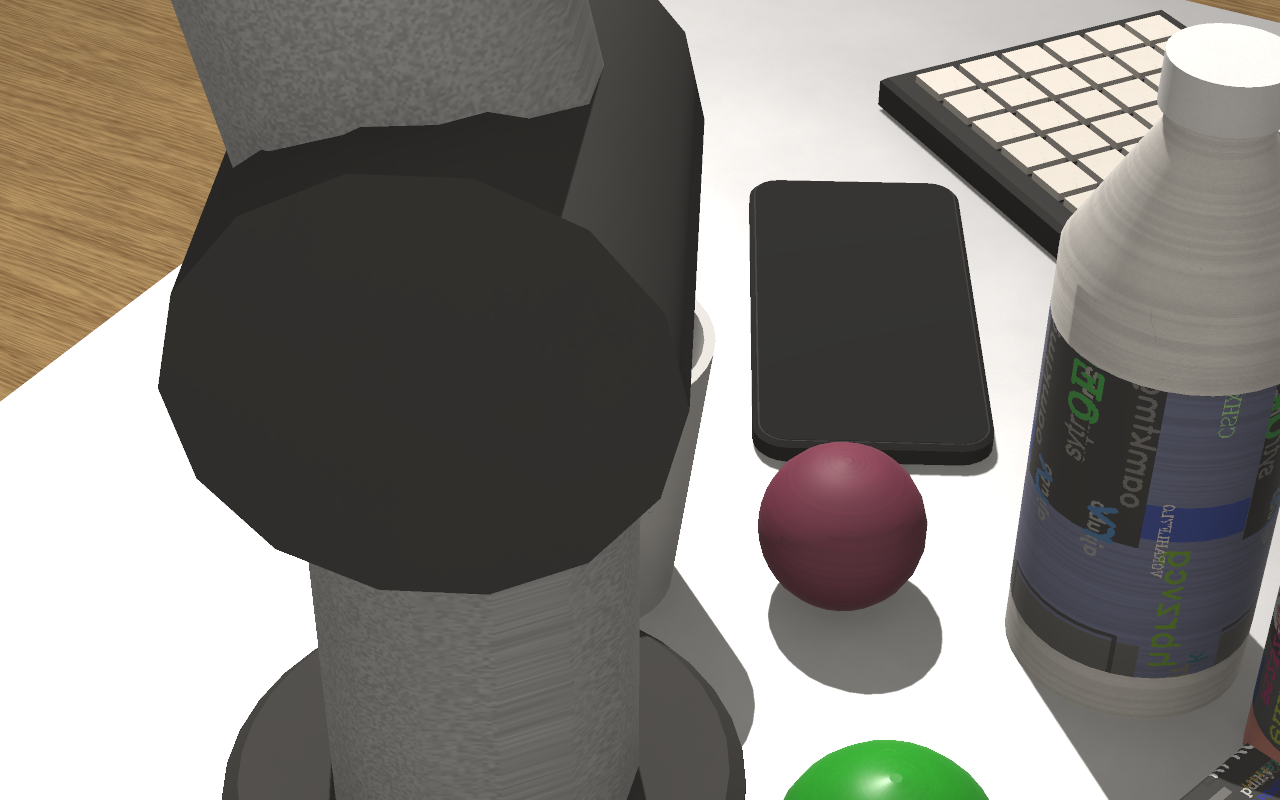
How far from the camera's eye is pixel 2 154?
250.1 cm

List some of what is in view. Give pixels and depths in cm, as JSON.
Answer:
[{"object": "phone", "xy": [864, 323], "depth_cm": 70.2}]

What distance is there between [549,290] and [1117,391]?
0.196 m

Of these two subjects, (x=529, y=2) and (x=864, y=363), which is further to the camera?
(x=864, y=363)

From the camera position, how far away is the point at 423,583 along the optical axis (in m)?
0.412

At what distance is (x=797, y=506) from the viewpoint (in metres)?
0.582

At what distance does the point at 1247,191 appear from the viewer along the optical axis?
1.621 ft

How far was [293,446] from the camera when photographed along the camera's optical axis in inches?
15.47

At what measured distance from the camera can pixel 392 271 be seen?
1.210ft

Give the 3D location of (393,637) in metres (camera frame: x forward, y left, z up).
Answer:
(0.445, 0.050, -0.048)

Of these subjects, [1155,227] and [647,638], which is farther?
[647,638]

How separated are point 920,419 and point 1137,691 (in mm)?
125

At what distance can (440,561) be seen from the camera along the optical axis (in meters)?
0.408

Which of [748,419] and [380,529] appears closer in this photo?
[380,529]

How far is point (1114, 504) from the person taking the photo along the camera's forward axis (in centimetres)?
53.5

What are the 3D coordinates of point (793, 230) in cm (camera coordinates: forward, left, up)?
(74.5, -5.2, 5.8)

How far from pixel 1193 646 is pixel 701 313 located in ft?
0.502

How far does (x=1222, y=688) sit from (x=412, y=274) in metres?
0.301
